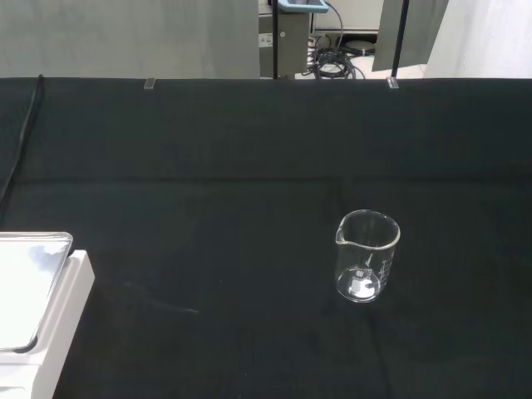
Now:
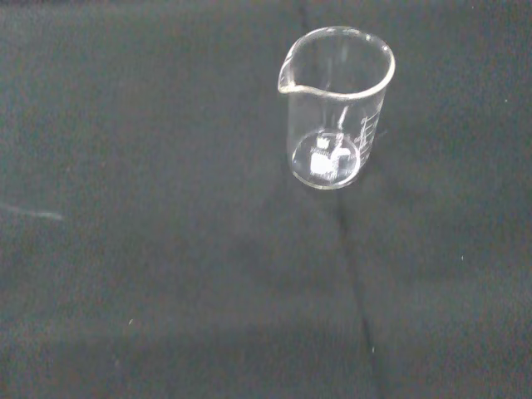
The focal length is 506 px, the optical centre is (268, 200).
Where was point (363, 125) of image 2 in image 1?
[383, 264]
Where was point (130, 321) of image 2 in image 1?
[245, 374]
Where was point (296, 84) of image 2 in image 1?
[345, 240]
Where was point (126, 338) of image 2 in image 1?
[243, 384]
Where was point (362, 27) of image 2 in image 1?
[376, 202]
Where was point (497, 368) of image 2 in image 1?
out of view
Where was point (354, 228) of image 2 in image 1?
[378, 326]
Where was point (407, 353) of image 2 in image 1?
out of view
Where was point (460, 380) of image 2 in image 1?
out of view
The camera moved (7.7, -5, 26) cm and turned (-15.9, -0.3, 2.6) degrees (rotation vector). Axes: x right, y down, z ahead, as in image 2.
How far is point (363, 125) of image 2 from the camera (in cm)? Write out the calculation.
In image 1: (383, 264)
Lens distortion: small
Corrected for the turn = (383, 264) rotated by (15.9, 0.3, -2.6) degrees = (386, 117)
Parallax in x = 386 - 363 = 23 px
Pixels from centre = 386 - 268 = 118 px
Depth = (focal length · move right - pixels from centre · move ahead) / parallax = (506 · 7.7 - 118 · 26) / 23 = (3896.2 - 3068) / 23 = 828.2 / 23 = 36.0 cm
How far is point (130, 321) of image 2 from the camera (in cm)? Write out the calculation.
In image 1: (245, 374)
Lens distortion: small
Corrected for the turn = (245, 374) rotated by (15.9, 0.3, -2.6) degrees = (253, 228)
Parallax in x = 253 - 130 = 123 px
Pixels from centre = 253 - 268 = -15 px
Depth = (focal length · move right - pixels from centre · move ahead) / parallax = (506 · 7.7 - (-15) · 26) / 123 = (3896.2 - (-390)) / 123 = 4286.2 / 123 = 34.8 cm
